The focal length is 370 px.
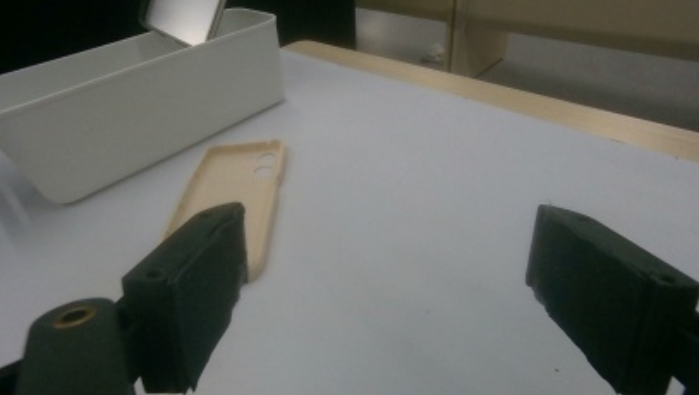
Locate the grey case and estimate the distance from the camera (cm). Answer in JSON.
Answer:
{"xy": [182, 12], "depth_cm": 38.2}

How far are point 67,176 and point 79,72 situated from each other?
11.7 cm

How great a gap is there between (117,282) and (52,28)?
0.748 m

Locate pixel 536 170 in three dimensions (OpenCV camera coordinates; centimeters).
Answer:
(16.1, -2.3, 31.8)

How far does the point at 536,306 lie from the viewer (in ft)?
0.726

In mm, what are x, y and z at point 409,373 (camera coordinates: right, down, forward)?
(32, 94, 199)

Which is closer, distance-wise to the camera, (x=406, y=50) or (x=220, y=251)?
(x=220, y=251)

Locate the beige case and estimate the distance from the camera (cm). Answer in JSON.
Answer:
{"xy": [234, 184], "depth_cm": 33.8}

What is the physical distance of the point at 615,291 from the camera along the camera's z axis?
0.070 m

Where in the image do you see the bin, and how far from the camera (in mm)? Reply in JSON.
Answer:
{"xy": [136, 95], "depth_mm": 329}

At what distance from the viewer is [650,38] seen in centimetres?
130.1

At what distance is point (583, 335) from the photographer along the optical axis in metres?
0.080

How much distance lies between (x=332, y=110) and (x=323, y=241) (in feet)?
0.660

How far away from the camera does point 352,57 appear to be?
1.998 feet

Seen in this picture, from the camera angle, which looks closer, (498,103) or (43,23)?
(498,103)

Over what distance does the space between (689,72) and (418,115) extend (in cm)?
226.5

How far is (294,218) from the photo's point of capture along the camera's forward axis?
29.9cm

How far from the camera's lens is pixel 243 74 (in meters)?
0.397

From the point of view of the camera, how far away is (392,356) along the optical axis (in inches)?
8.15

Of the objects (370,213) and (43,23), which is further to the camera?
(43,23)
